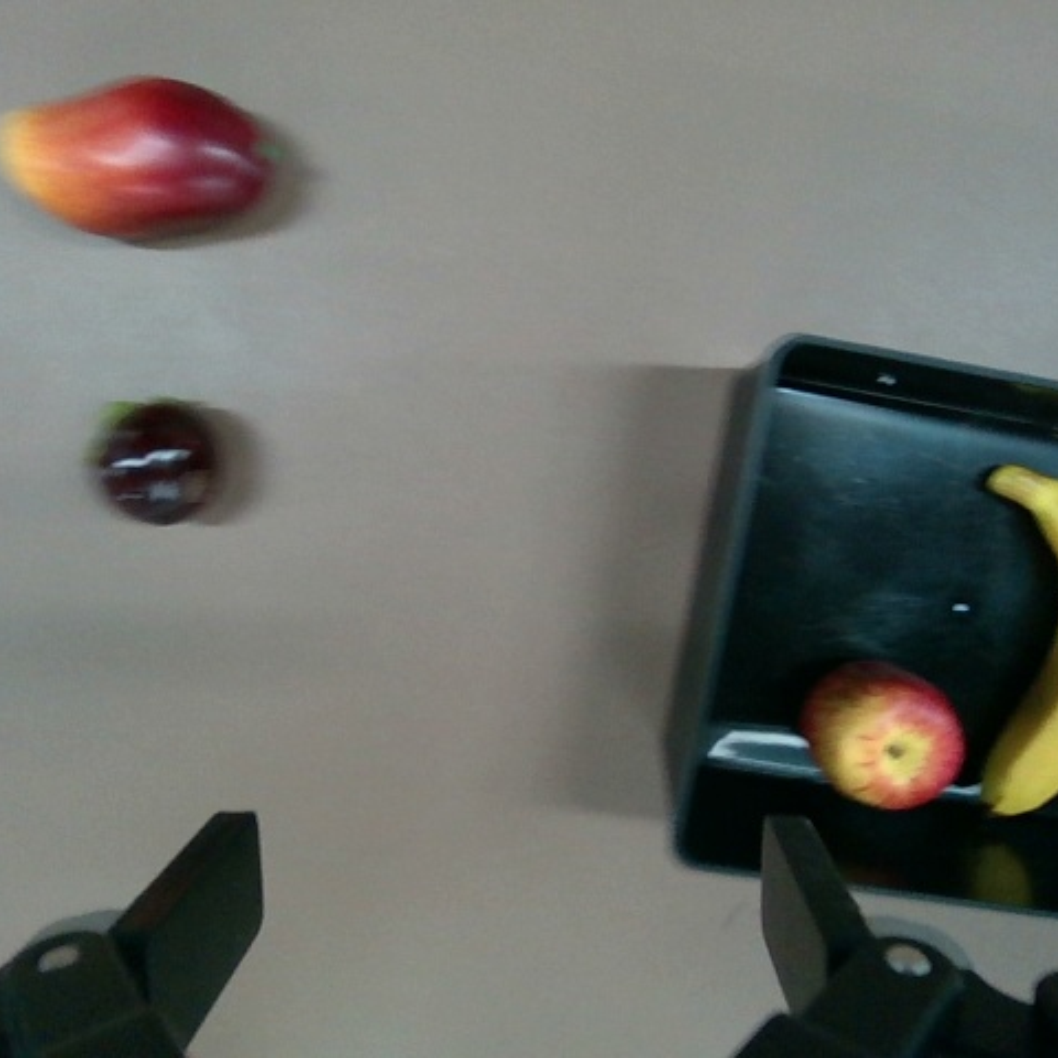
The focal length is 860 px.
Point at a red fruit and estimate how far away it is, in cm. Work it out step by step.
Location: (144, 155)
Opposite edges: (18, 190), (258, 130)
Size in pixels = √((258 - 18)² + (190 - 130)²) = 247 px
Physical size ≈ 11.4 cm
Depth = focal length × physical size / size in pixels = 860 × 11.4 / 247 = 39.7 cm
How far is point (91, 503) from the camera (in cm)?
45.6
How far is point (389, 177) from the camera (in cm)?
43.2
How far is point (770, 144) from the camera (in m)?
0.43
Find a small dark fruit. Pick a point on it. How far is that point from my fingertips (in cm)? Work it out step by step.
Where the fingertips would meet: at (511, 861), depth ≈ 16.4 cm
Small dark fruit: at (157, 452), depth ≈ 40.4 cm
Ahead = object depth - fingertip depth = 40.4 - 16.4 = 24.0 cm
Right of the fingertips ≈ -18.3 cm
Down from the fingertips ≈ -10.3 cm
Straight-line distance = √(ahead² + right² + down²) = √(24.0² + (-18.3)² + (-10.3)²) = 31.9 cm
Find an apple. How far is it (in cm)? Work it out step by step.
Location: (882, 732)
Opposite edges: (833, 783), (931, 685)
Size in pixels = √((931 - 833)² + (783 - 685)²) = 139 px
Physical size ≈ 7.0 cm
Depth = focal length × physical size / size in pixels = 860 × 7.0 / 139 = 43.3 cm
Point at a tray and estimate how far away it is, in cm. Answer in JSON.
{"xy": [858, 538], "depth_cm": 46.7}
